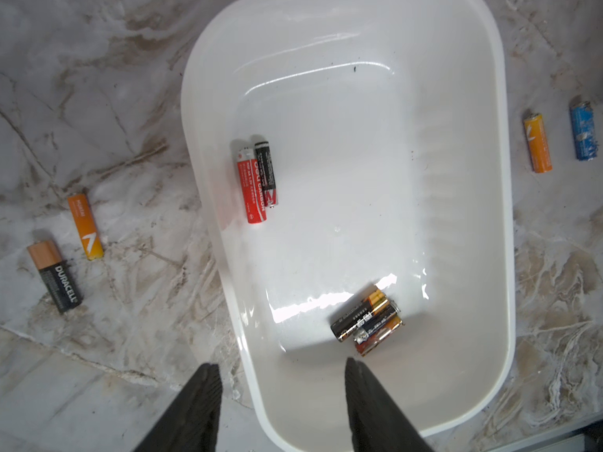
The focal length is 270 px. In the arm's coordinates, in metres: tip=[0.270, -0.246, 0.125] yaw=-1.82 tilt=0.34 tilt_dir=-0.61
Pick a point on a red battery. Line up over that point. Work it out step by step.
Red battery: at (248, 162)
Where the gripper would land: (266, 273)
Gap right in the picture ~ -0.012 m
Gap up in the picture ~ 0.077 m
Picture right, in the arm's axes = (cos(yaw), sin(yaw)) = (cos(-1.82), sin(-1.82)) = (-0.247, -0.969)
Picture up, in the arm's axes = (-sin(yaw), cos(yaw)) = (0.969, -0.247)
Move = gap right * picture right + gap up * picture up = -0.012 * (-0.247, -0.969) + 0.077 * (0.969, -0.247) = (0.078, -0.007) m
New position = tip + move = (0.270, -0.246) + (0.078, -0.007) = (0.348, -0.253) m
Length of the move = sqrt(0.078**2 + (-0.007)**2) = 0.078 m
Lined up before the move (within 0.02 m)? 0.078 >= 0.02, so no
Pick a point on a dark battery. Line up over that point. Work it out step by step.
Dark battery: at (373, 303)
Where the gripper would land: (266, 273)
Gap right in the picture ~ 0.085 m
Gap up in the picture ~ -0.024 m
Picture right, in the arm's axes = (cos(yaw), sin(yaw)) = (cos(-1.82), sin(-1.82)) = (-0.247, -0.969)
Picture up, in the arm's axes = (-sin(yaw), cos(yaw)) = (0.969, -0.247)
Move = gap right * picture right + gap up * picture up = 0.085 * (-0.247, -0.969) + (-0.024) * (0.969, -0.247) = (-0.044, -0.076) m
New position = tip + move = (0.270, -0.246) + (-0.044, -0.076) = (0.226, -0.322) m
Length of the move = sqrt((-0.044)**2 + (-0.076)**2) = 0.088 m
Lined up before the move (within 0.02 m)? 0.088 >= 0.02, so no
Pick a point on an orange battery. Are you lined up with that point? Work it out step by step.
Orange battery: at (77, 202)
Where the gripper would land: (266, 273)
Gap right in the picture ~ -0.126 m
Gap up in the picture ~ 0.054 m
Picture right, in the arm's axes = (cos(yaw), sin(yaw)) = (cos(-1.82), sin(-1.82)) = (-0.247, -0.969)
Picture up, in the arm's axes = (-sin(yaw), cos(yaw)) = (0.969, -0.247)
Move = gap right * picture right + gap up * picture up = -0.126 * (-0.247, -0.969) + 0.054 * (0.969, -0.247) = (0.083, 0.109) m
New position = tip + move = (0.270, -0.246) + (0.083, 0.109) = (0.353, -0.137) m
Length of the move = sqrt(0.083**2 + 0.109**2) = 0.137 m
Lined up (within 0.02 m)? 0.137 >= 0.02, so no
